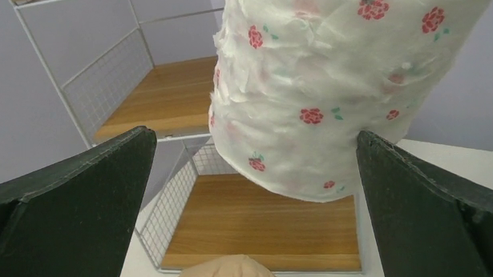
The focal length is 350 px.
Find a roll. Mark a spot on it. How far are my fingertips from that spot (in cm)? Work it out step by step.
Where the fingertips would meet: at (253, 136), depth: about 14.9 cm
Roll: at (329, 61), depth: about 12.1 cm
Forward = object depth - fingertip depth = 12.1 - 14.9 = -2.8 cm
Right of the fingertips: about 2.7 cm
Down from the fingertips: about -2.9 cm
Total distance = sqrt(forward^2 + right^2 + down^2) = sqrt((-2.8)^2 + 2.7^2 + (-2.9)^2) = 4.9 cm
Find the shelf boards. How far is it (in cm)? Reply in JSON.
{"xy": [169, 97], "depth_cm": 44.5}
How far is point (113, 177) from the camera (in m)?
0.111
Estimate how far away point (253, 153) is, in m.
0.162
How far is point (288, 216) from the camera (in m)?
0.544
